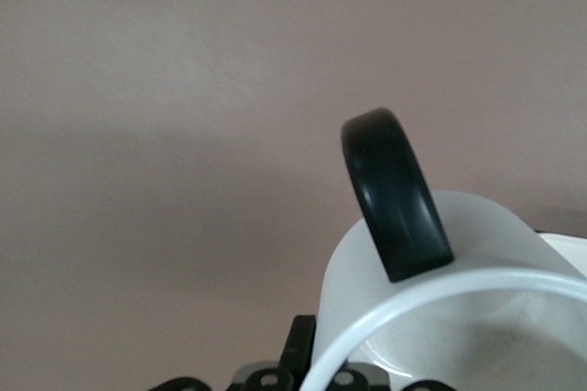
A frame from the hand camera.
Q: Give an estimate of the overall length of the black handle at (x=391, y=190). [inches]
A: 1.6 inches.
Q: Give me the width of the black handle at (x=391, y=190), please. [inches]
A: 0.6 inches.
